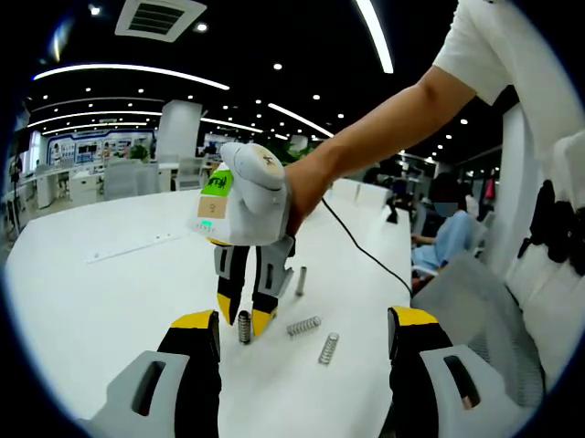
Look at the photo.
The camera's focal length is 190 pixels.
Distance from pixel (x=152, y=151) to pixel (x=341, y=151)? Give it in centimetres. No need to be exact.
Somewhere around 650 centimeters.
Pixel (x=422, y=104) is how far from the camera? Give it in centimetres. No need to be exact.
Its depth is about 19 centimeters.
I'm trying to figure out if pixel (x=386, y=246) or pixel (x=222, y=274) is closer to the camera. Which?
Pixel (x=222, y=274) is nearer the lens.
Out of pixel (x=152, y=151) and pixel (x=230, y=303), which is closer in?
Going with pixel (x=230, y=303).
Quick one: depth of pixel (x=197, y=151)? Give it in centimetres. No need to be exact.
Roughly 539 centimeters from the viewpoint.
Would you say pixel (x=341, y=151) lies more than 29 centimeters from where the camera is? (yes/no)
No.
